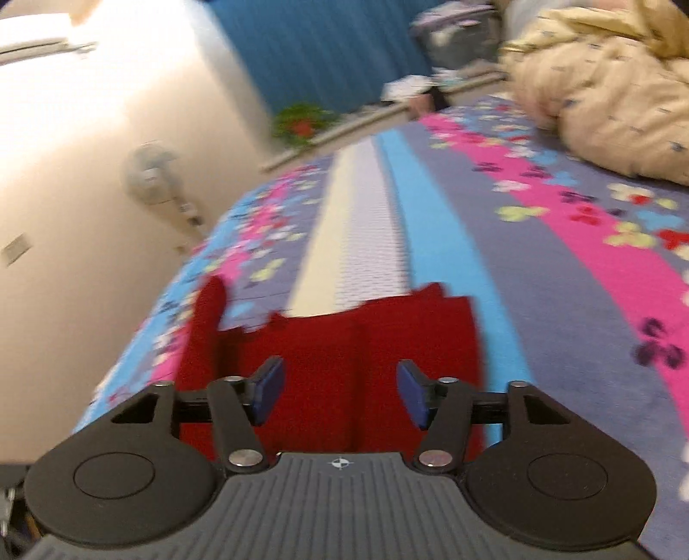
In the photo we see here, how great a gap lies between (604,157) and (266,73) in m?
2.554

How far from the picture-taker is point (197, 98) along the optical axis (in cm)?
171.5

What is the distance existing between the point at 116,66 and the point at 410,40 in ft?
7.299

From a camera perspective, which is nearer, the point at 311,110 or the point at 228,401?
the point at 228,401

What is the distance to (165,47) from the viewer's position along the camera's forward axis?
1.471 m

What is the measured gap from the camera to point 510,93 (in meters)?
0.572

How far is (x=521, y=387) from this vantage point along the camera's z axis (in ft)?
0.268

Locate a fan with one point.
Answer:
(150,172)

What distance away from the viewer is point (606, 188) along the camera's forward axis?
0.395 m

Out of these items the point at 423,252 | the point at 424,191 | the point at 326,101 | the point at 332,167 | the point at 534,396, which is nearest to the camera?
the point at 534,396

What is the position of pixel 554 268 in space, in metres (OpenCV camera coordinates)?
(0.258, -0.025, 0.327)

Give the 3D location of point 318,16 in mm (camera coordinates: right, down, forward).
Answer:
(-171, -2103, 1827)

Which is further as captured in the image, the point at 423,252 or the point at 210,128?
the point at 210,128

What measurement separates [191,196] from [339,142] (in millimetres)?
1118

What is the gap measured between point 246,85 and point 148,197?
3.866 feet

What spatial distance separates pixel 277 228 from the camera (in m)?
0.908

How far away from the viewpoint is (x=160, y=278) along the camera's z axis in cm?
187.2

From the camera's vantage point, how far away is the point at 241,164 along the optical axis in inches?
78.61
